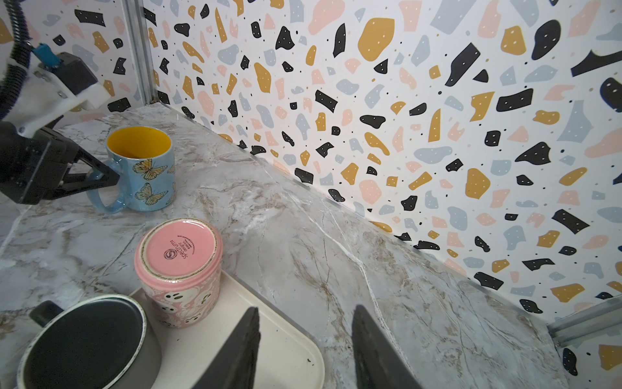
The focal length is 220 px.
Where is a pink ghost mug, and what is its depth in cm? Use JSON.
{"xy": [178, 257], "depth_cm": 23.7}
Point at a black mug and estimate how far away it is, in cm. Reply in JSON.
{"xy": [94, 347], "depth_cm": 18.6}
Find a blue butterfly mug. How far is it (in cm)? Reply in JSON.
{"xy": [139, 147], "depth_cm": 37.6}
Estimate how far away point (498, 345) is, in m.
0.406
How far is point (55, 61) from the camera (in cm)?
22.2
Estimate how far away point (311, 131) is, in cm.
52.6
